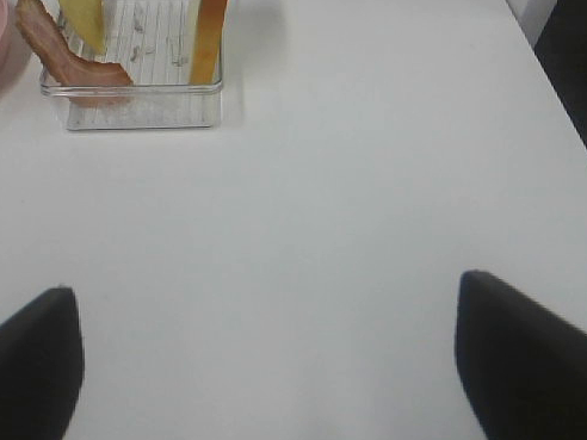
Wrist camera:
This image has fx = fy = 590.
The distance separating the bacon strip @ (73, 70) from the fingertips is 37 centimeters.
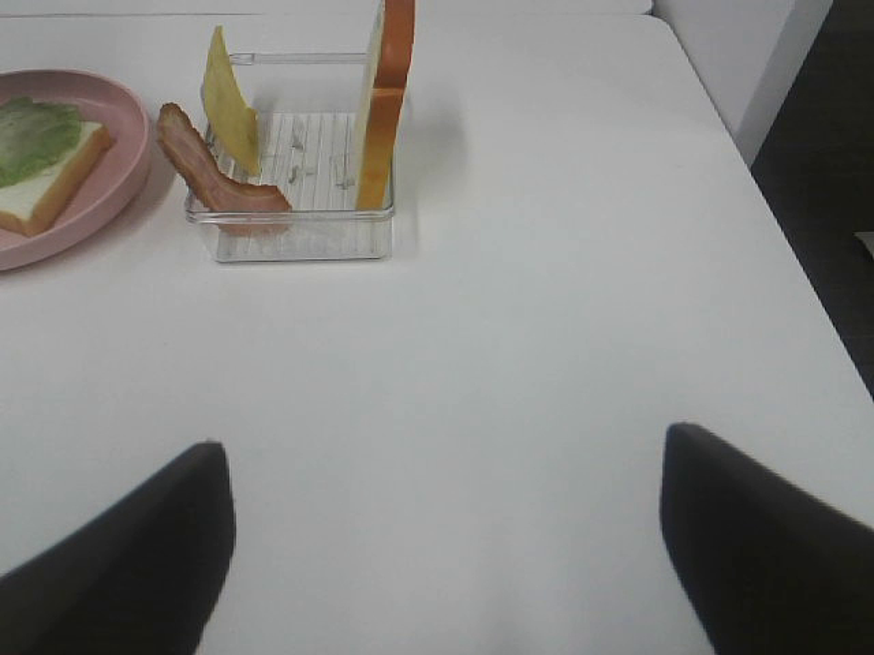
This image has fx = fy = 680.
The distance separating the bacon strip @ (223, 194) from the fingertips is 37 centimeters.
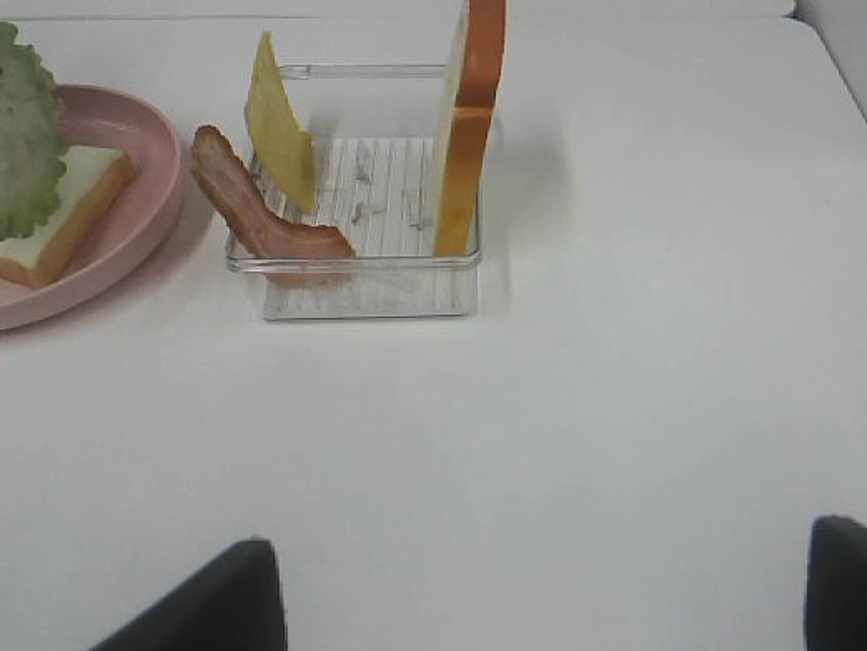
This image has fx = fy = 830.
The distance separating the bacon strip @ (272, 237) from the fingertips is 37 centimeters.
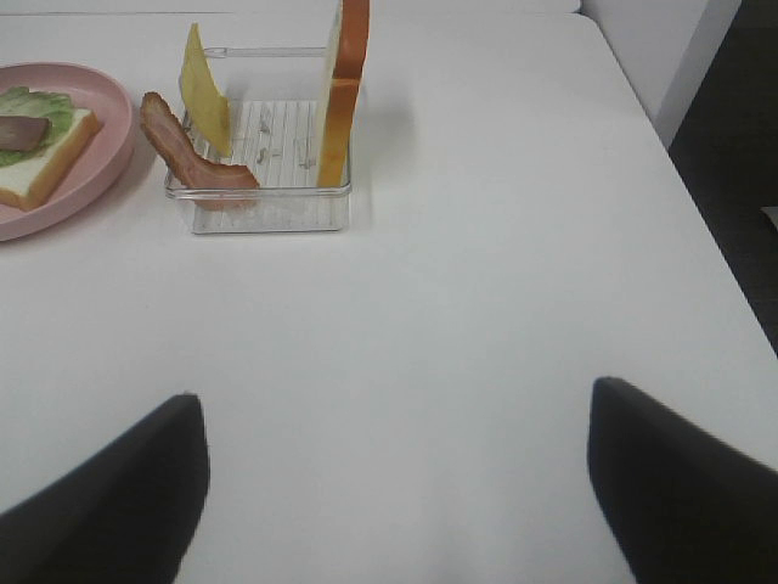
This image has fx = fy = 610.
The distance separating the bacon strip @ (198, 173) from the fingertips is 37 centimeters.
